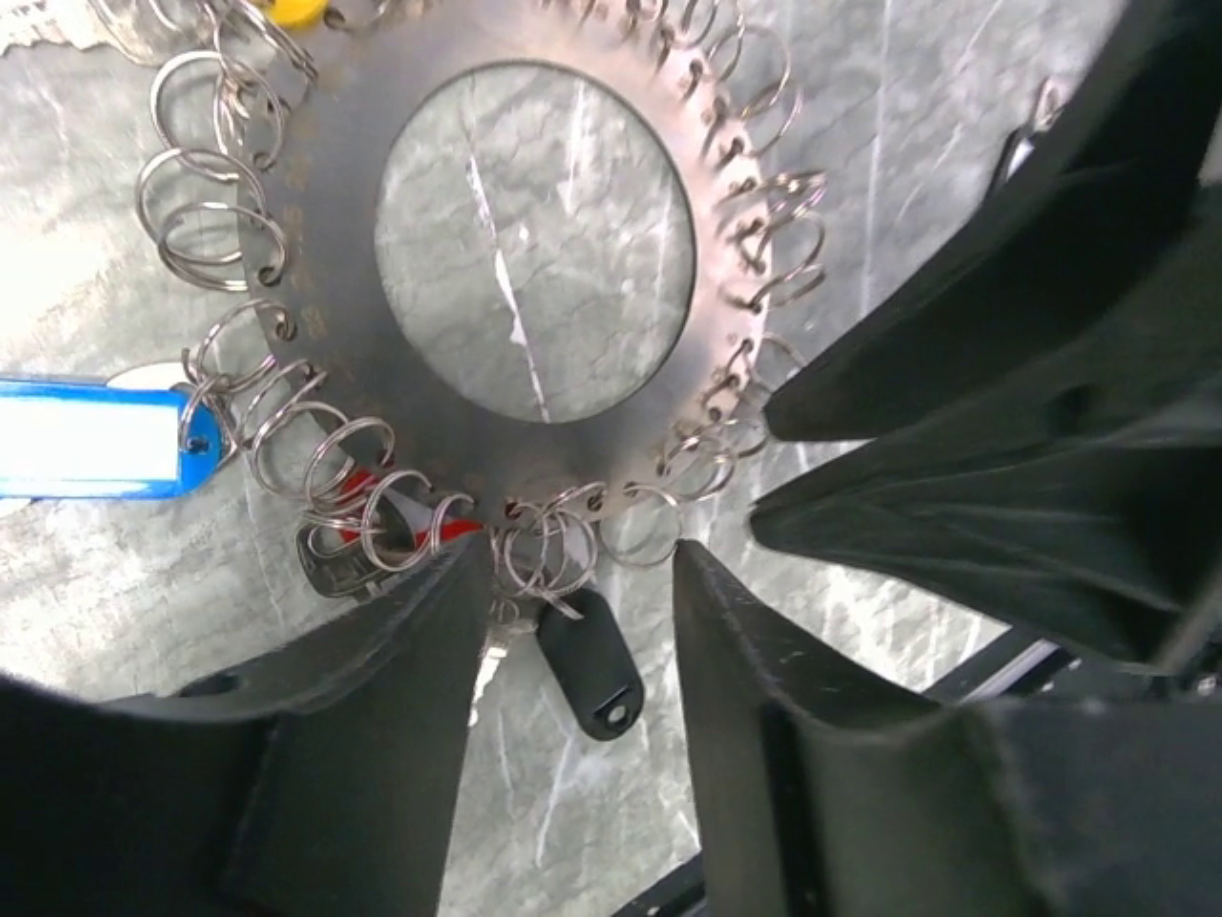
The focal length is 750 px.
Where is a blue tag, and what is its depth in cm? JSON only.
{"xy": [86, 442], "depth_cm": 14.3}
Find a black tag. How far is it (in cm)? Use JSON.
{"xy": [590, 660], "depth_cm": 20.3}
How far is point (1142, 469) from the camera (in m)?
0.116
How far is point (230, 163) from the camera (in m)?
0.151
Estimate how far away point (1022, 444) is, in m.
0.109
